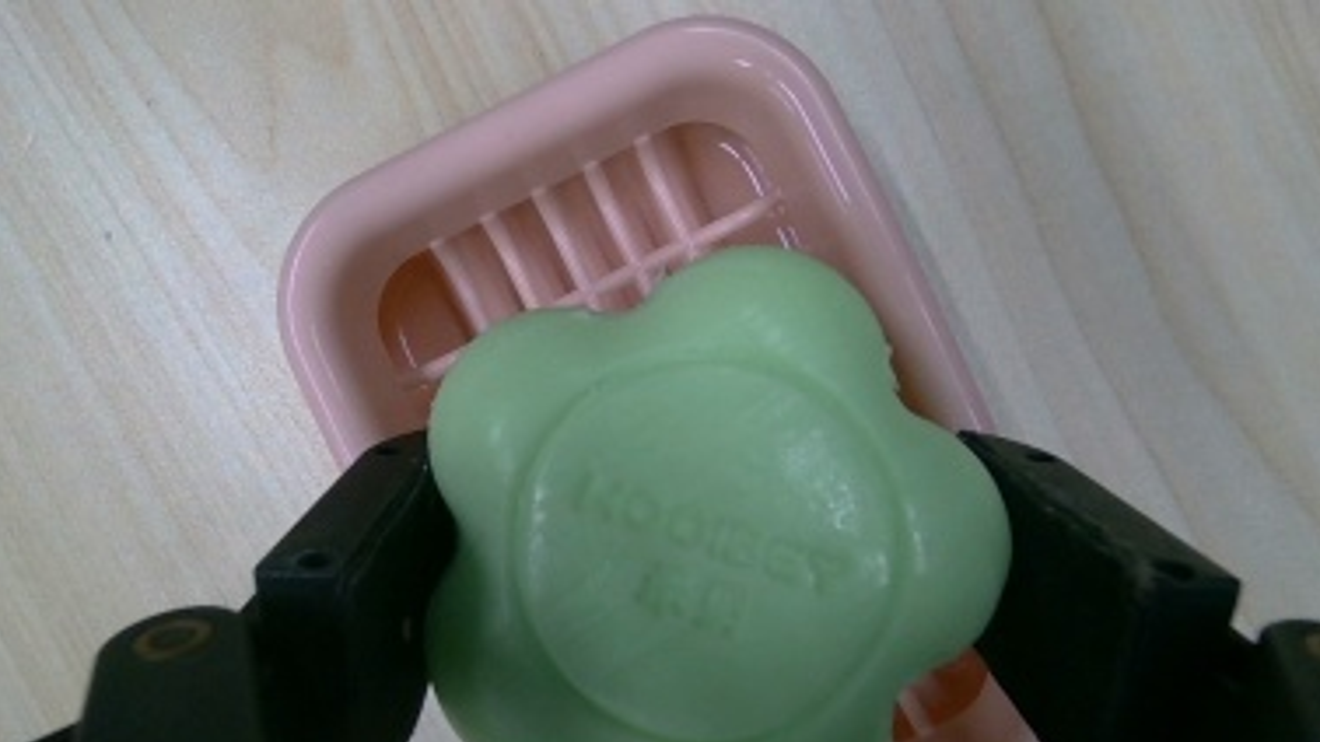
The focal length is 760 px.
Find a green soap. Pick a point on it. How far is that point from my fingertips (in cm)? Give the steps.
Where the fingertips would meet: at (685, 463), depth ~ 11.2 cm
Green soap: at (733, 551), depth ~ 6.9 cm
Forward = object depth - fingertip depth = 6.9 - 11.2 = -4.3 cm
Right of the fingertips ~ 0.1 cm
Down from the fingertips ~ 0.5 cm
Distance = sqrt(forward**2 + right**2 + down**2) = sqrt((-4.3)**2 + 0.1**2 + 0.5**2) = 4.3 cm
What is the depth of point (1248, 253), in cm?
13.4
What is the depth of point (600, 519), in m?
0.070
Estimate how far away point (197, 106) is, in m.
0.137
